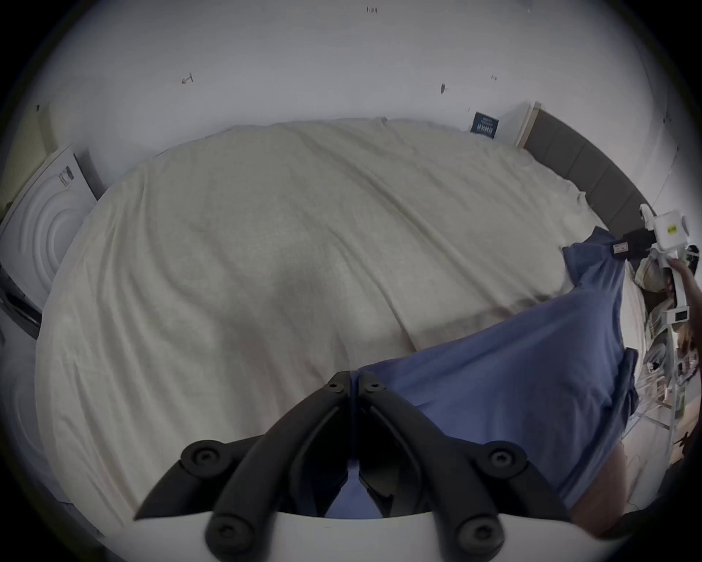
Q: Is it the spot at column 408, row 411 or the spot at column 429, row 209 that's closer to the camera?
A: the spot at column 408, row 411
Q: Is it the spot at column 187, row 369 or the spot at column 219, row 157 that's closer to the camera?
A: the spot at column 187, row 369
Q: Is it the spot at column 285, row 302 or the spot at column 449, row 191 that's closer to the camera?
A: the spot at column 285, row 302
